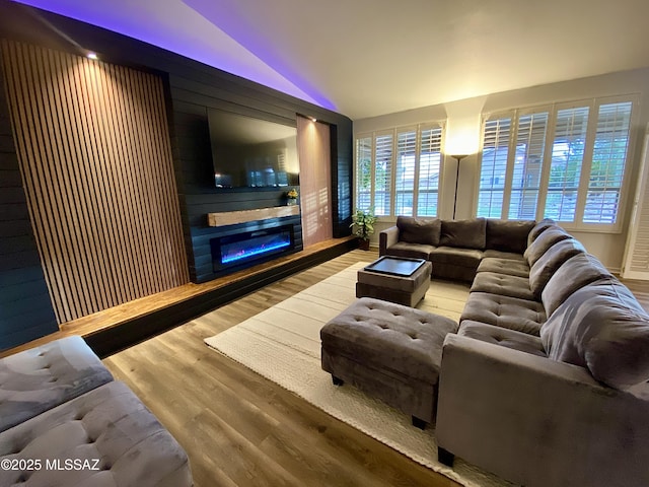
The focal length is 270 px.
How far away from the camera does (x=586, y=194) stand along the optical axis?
387 cm

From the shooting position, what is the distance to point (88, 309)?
2541mm

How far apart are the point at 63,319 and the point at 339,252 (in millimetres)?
3963

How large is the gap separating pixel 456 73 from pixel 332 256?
341cm

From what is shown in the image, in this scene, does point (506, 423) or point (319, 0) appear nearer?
point (506, 423)

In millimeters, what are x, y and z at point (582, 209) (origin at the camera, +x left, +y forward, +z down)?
(-3760, 3926, -495)

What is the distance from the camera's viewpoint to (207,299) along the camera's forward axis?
306 cm

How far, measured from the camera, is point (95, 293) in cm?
258

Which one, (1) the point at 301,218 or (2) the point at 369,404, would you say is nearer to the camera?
(2) the point at 369,404

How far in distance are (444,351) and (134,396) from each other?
143cm

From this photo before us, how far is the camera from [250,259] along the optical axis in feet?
12.8

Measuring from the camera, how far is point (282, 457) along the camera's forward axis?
1.40m

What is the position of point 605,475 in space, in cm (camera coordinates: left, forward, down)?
(-105, 100, 86)

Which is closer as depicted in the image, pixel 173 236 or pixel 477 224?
pixel 173 236

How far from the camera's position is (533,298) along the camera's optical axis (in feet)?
7.16

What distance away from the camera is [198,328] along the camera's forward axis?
2.70 m

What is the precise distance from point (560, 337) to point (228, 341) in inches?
91.7

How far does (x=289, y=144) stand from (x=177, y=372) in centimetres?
339

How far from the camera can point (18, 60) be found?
207 cm

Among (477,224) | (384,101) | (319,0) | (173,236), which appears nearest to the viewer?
(319,0)

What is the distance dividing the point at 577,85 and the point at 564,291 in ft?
12.5

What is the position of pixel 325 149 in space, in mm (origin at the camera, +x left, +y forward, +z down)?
(-10, 5340, -1859)

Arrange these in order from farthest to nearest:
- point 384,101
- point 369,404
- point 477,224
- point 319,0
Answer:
point 384,101, point 477,224, point 319,0, point 369,404
